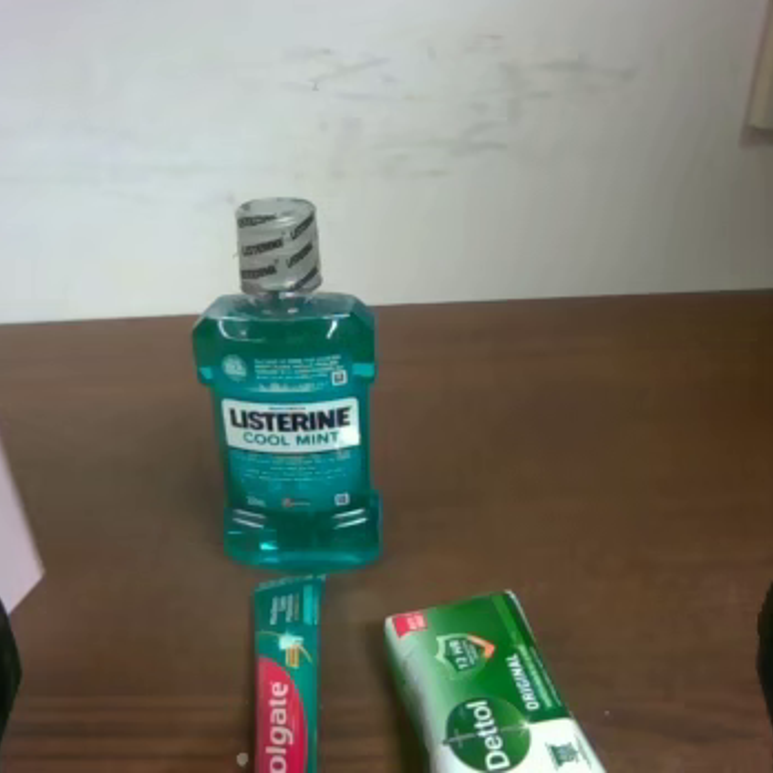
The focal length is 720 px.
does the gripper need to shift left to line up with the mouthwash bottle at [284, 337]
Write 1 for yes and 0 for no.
1
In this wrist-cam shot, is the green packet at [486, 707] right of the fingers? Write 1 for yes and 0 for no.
1
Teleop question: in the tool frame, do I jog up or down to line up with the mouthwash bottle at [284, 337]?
down
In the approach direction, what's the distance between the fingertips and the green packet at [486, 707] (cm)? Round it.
11 cm
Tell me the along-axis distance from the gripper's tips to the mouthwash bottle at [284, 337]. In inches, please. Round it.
8 in
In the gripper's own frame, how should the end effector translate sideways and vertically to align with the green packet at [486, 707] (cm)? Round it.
right by 4 cm, down by 14 cm
